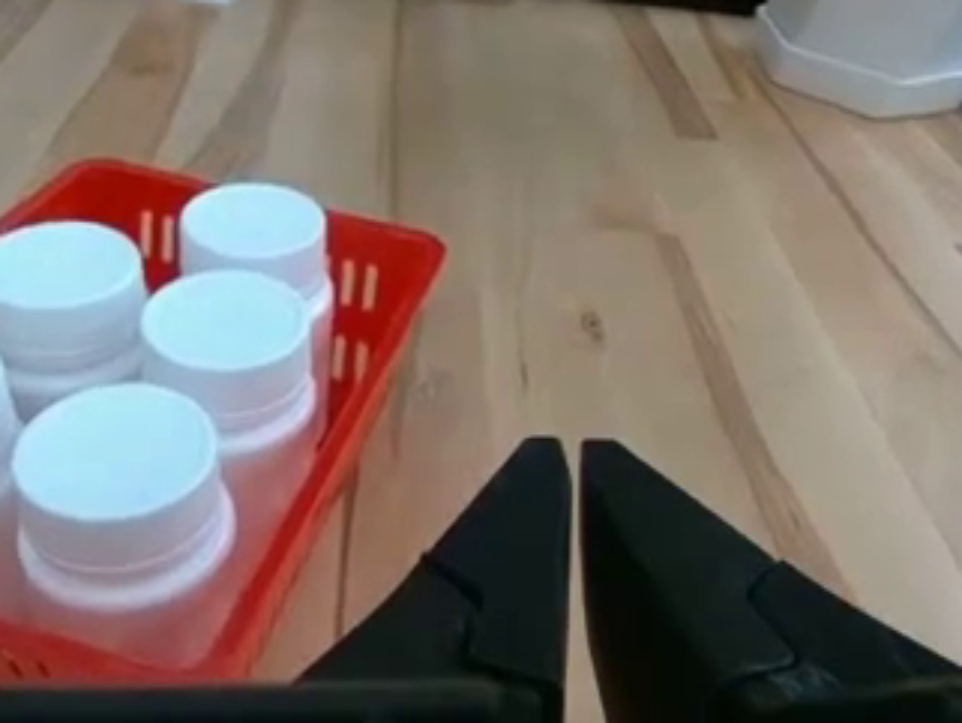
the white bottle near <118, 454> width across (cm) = 4
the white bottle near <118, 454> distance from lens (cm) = 18
